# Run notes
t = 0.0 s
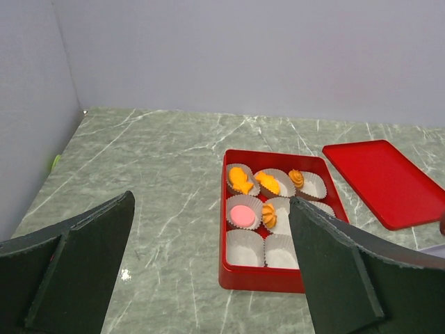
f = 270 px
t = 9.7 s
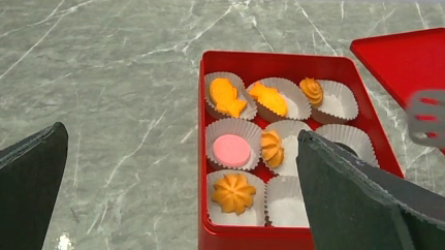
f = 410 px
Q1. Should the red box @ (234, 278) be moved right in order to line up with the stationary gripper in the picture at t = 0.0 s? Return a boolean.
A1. false

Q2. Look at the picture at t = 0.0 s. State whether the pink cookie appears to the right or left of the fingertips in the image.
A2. right

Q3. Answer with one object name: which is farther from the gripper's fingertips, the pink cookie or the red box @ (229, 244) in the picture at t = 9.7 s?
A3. pink cookie

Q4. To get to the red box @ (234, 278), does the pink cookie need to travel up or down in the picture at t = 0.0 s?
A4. down

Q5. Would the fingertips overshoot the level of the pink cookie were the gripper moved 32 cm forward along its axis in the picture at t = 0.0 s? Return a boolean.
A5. true

